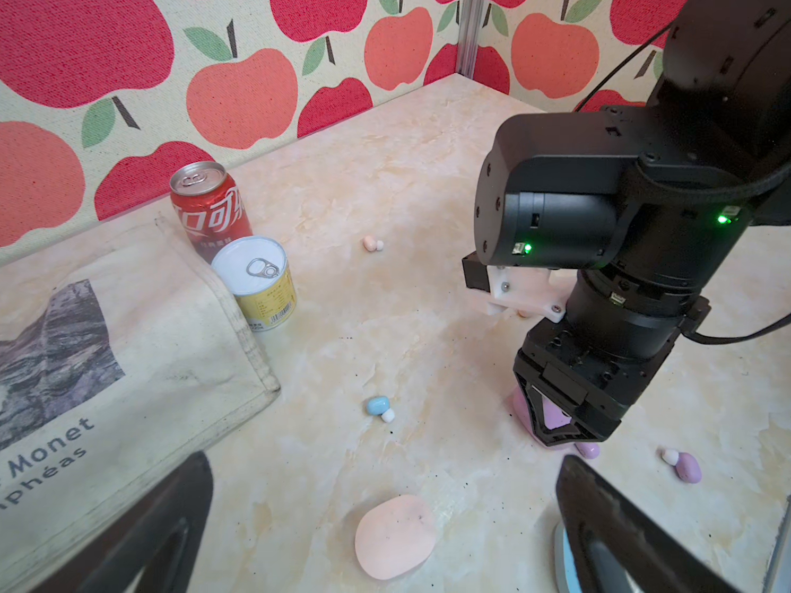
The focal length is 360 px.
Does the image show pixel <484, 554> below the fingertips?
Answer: Yes.
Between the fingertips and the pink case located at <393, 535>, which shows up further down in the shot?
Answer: The pink case located at <393, 535>.
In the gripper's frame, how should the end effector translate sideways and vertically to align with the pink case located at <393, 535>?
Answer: Right 0.7 cm; down 18.0 cm.
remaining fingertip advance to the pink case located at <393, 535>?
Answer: 8.0 cm.
